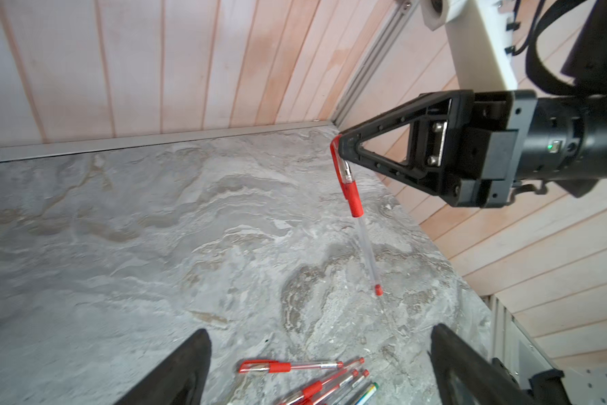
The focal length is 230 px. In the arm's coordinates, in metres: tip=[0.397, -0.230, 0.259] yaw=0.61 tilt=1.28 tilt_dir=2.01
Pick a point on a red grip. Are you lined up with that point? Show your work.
Red grip: pixel (277, 367)
Going straight down, the gripper lands at: (214, 401)
Error right in the picture ≈ 0.064 m
Error up in the picture ≈ 0.034 m
Picture right, in the arm's axes = (cos(yaw), sin(yaw)) = (cos(0.61), sin(0.61)) = (0.820, 0.573)
Picture up, in the arm's axes = (-sin(yaw), cos(yaw)) = (-0.573, 0.820)
Move = error right × picture right + error up × picture up = 0.064 × (0.820, 0.573) + 0.034 × (-0.573, 0.820) = (0.033, 0.065) m
Goal = tip + move = (0.397, -0.230) + (0.033, 0.065) = (0.430, -0.165) m
Length of the move = √(0.033² + 0.065²) = 0.073 m
Lined up (within 0.02 m)? 0.073 ≥ 0.02, so no
